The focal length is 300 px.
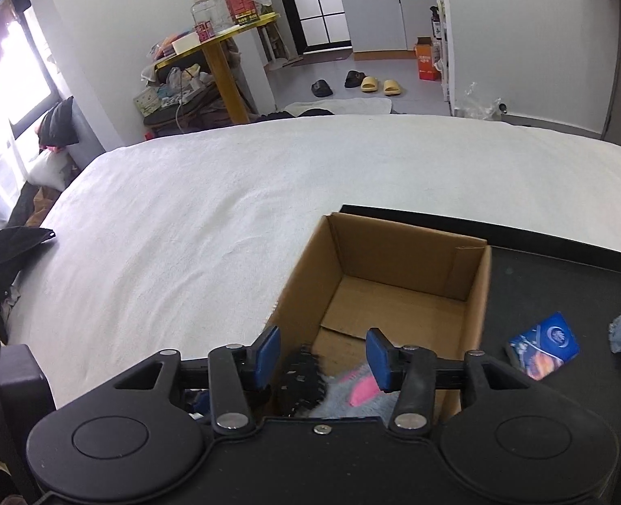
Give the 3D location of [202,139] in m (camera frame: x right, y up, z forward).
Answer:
(-0.305, 0.318, 0.773)

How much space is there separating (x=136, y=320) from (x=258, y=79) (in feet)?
5.623

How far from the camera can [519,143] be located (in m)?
0.455

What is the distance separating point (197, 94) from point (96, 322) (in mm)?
1251

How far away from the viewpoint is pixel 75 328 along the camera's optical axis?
1.441ft

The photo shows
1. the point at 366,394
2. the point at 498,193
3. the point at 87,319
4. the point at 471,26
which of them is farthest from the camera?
the point at 471,26

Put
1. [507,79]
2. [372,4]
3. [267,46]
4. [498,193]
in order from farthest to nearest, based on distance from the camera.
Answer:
[267,46]
[372,4]
[507,79]
[498,193]

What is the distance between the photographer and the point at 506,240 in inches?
12.23

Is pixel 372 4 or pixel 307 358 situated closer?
pixel 307 358

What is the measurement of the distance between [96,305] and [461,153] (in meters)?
0.730

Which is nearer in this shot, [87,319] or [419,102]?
[87,319]

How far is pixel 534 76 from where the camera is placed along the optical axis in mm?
983

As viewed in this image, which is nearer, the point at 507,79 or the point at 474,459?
the point at 474,459

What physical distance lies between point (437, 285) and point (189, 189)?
54.3 cm

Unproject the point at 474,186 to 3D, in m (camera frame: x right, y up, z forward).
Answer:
(0.256, 0.104, 0.415)

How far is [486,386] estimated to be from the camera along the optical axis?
0.062m

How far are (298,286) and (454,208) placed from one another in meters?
0.276

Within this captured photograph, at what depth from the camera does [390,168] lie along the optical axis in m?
0.489

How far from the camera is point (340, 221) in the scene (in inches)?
11.20

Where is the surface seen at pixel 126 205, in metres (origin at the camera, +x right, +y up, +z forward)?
(-0.475, 0.121, 0.667)

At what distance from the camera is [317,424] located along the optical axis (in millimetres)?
56

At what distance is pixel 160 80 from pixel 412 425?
1.815 meters

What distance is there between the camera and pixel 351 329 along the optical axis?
0.991 ft
